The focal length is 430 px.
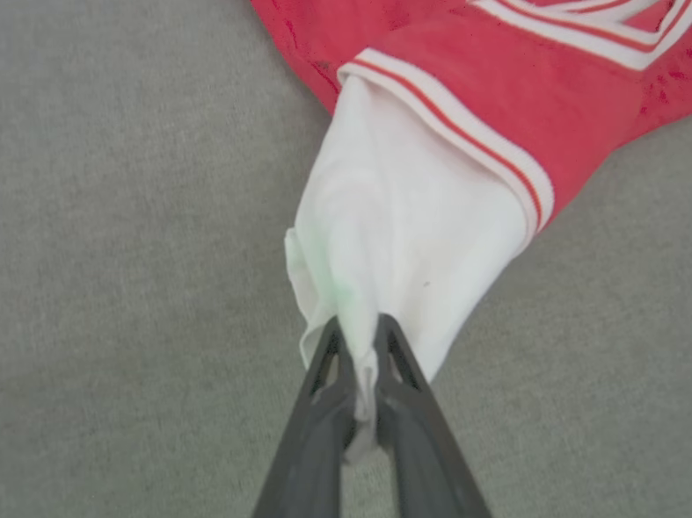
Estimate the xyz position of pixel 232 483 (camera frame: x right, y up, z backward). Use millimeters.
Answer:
(-45, -90, -172)

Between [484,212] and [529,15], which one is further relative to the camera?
[529,15]

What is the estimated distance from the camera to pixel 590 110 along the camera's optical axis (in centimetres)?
17.7

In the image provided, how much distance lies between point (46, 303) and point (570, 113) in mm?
239

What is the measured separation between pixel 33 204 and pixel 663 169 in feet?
1.043

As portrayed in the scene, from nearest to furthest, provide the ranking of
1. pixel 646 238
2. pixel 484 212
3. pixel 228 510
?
1. pixel 484 212
2. pixel 228 510
3. pixel 646 238

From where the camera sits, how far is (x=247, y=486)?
0.172 m

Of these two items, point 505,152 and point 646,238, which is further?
point 646,238

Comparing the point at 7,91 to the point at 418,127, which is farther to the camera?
the point at 7,91

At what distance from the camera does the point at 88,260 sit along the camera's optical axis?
199mm

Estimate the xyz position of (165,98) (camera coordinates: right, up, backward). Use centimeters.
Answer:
(-9.4, 8.4, -22.7)

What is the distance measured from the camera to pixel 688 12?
197mm

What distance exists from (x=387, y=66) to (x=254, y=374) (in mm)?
134

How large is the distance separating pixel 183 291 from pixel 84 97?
124 mm

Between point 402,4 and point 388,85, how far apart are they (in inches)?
3.34

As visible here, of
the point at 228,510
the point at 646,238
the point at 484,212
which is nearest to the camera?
the point at 484,212

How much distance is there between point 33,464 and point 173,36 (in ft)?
0.727

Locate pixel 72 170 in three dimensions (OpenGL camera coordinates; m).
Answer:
(-0.134, 0.043, -0.214)

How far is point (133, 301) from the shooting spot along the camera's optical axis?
0.193 meters

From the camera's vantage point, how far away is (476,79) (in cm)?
16.2

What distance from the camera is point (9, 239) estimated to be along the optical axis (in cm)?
20.4

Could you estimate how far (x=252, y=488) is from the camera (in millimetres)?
172

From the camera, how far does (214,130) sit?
0.722 feet
